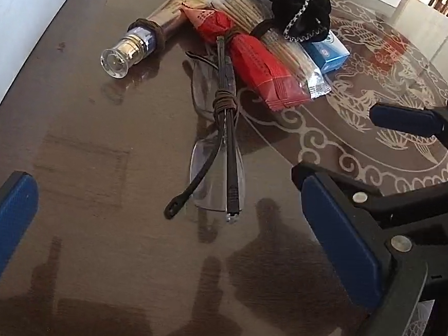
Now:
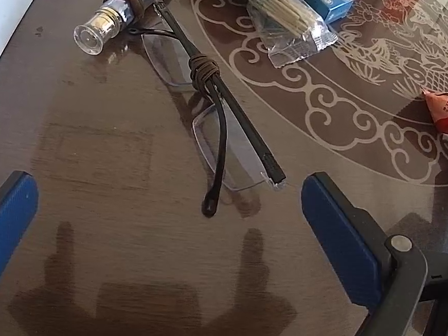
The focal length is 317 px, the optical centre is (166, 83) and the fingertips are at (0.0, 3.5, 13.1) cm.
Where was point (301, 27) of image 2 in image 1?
[299, 75]
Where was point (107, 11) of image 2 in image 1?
[133, 38]
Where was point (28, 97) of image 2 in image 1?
[49, 109]
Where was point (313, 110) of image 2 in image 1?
[305, 150]
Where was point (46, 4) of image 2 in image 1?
[66, 20]
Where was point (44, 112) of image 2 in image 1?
[56, 124]
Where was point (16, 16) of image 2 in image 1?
[40, 27]
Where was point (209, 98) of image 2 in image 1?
[217, 130]
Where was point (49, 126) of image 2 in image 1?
[58, 138]
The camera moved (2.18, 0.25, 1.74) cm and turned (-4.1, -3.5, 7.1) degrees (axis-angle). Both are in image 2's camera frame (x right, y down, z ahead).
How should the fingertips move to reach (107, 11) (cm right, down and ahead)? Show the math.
In image 1: (133, 38)
Lens distortion: small
With the camera's turn undone = (133, 38) rotated by (4.1, 3.5, -7.1) degrees = (145, 18)
Disparity in x = 145 - 107 = 38 px
Pixels from centre = 145 - 166 = -21 px
Depth = (focal length * move right - pixels from centre * move ahead) / disparity = (317 * 2.18 - (-21) * 1.74) / 38 = (691.06 - (-36.54)) / 38 = 727.6 / 38 = 19.1 cm
Right of the camera: about -3.7 cm
Down from the camera: about -4.5 cm
Offset = (right, down, depth) - fingertips = (-3.7, -4.5, 19.1) - (0.0, 3.5, 13.1) = (-3.7, -8.0, 6.0) cm
Would the fingertips close on that exact spot? no
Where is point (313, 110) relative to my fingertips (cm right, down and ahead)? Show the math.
In image 1: (305, 150)
Lens distortion: too large to triangulate
Depth by eye: about 17.7 cm
Right of the camera: about 8.9 cm
Down from the camera: about 1.7 cm
Offset = (right, down, depth) - fingertips = (8.9, 1.7, 17.7) - (0.0, 3.5, 13.1) = (8.9, -1.8, 4.6) cm
Would the fingertips close on that exact spot? no
